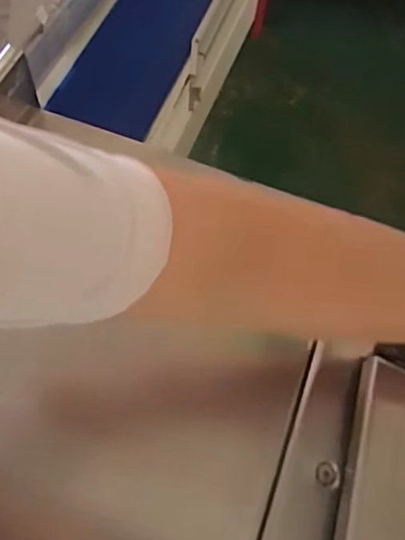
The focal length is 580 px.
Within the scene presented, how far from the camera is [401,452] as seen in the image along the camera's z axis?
18.69 inches

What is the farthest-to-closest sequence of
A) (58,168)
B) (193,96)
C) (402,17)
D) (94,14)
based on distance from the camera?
(402,17) → (94,14) → (193,96) → (58,168)

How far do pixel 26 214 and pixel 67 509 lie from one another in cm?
65.7

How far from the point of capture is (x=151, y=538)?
784 mm

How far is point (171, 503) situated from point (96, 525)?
0.316 ft

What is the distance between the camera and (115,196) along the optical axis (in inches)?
9.15

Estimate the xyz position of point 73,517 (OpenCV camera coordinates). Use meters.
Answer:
(-0.163, 0.303, 0.789)

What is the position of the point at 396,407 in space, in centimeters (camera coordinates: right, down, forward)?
(15.1, 10.3, 49.2)

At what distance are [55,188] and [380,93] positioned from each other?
5.826 ft

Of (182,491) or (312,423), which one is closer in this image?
(312,423)

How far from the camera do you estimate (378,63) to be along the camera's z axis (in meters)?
1.809

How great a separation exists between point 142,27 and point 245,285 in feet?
1.491

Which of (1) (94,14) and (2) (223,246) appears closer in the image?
(2) (223,246)

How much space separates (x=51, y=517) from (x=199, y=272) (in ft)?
1.882

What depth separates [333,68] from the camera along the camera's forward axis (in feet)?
6.026

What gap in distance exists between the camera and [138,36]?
25.90 inches

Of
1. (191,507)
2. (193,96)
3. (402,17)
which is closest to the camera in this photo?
(193,96)

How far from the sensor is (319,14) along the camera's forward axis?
1.838m

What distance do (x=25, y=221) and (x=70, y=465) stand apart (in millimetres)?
651

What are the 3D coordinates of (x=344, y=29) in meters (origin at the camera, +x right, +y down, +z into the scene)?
(0.465, -0.786, 1.824)

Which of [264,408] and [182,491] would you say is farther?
[182,491]

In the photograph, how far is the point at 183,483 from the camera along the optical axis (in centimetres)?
80.7

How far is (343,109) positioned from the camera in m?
1.840
